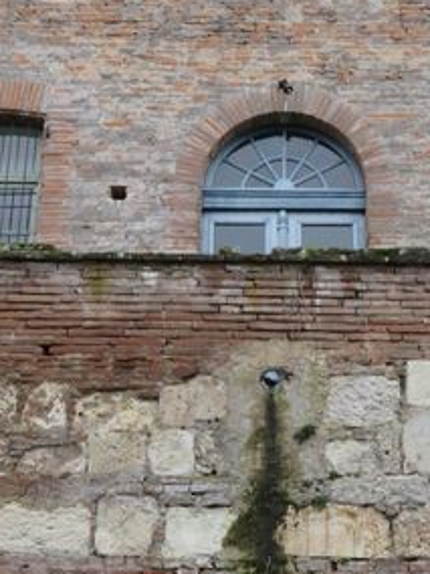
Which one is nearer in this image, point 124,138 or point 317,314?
point 317,314

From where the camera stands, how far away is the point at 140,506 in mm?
6337

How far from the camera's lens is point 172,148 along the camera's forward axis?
12337 millimetres

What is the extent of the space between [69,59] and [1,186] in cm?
151

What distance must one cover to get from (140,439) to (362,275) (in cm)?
147

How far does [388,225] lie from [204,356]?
555 centimetres

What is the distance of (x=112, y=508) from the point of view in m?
6.34

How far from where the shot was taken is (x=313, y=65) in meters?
12.7

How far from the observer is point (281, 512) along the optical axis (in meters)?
6.27

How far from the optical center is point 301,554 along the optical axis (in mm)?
6188

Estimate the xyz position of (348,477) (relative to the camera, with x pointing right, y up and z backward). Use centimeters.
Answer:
(67, -96, -634)

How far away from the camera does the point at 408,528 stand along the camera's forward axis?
621cm

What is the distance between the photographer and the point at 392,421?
645 centimetres

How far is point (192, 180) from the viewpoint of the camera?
40.0 ft

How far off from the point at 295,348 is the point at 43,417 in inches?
53.4

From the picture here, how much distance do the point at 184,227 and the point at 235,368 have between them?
5.48 meters

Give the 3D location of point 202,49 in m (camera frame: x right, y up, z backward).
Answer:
(-0.12, 2.42, -12.84)

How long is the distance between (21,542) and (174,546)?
76 centimetres

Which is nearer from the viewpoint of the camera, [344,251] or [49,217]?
[344,251]

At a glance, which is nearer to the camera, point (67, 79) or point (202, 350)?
point (202, 350)

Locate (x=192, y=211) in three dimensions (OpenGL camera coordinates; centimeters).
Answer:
(-21, 72, -1206)
